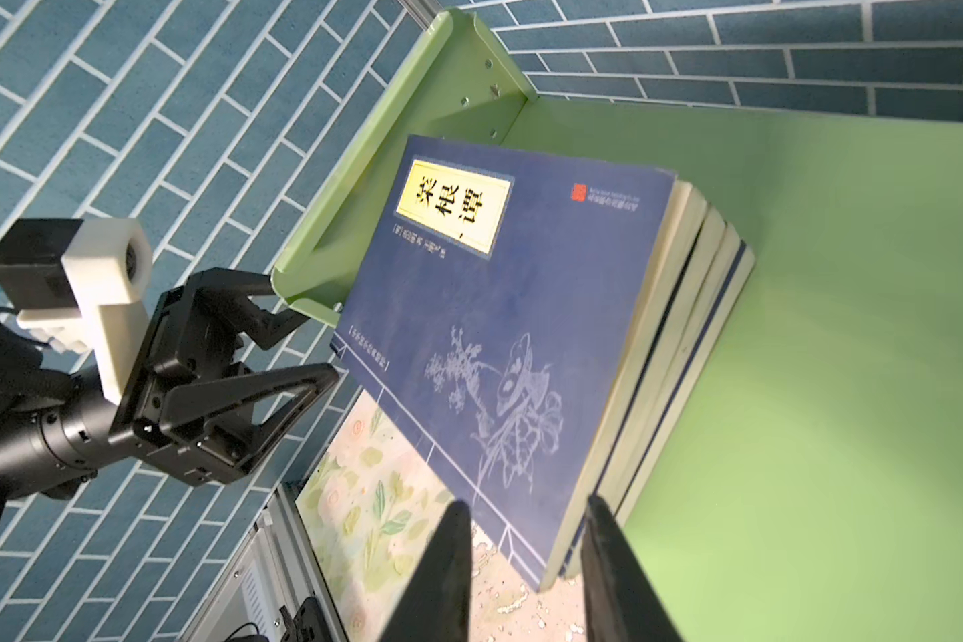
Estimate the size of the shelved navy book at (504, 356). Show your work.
Physical size ≈ 13.3 cm
Edges: (443, 480), (601, 162)
Size in the image = √((601 − 443)² + (480 − 162)²) = 355 px
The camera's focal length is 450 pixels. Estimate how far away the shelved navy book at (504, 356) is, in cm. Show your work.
Distance from the camera = focal length × physical size / size in the image = 450 × 13.3 / 355 = 16.9 cm
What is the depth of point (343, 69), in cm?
65.4
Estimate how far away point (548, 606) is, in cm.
44.0
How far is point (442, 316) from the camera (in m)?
0.211
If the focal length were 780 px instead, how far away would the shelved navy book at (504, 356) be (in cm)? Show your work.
Distance from the camera = focal length × physical size / size in the image = 780 × 13.3 / 355 = 29.2 cm
